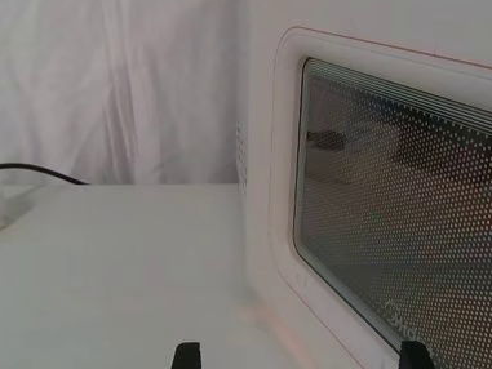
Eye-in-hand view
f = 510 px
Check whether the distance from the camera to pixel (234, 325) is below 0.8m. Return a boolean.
true

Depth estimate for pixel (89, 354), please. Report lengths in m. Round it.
0.35m

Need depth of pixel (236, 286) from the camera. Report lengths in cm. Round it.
43cm

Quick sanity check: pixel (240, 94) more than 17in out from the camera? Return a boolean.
true

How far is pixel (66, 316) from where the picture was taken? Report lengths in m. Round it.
0.39m

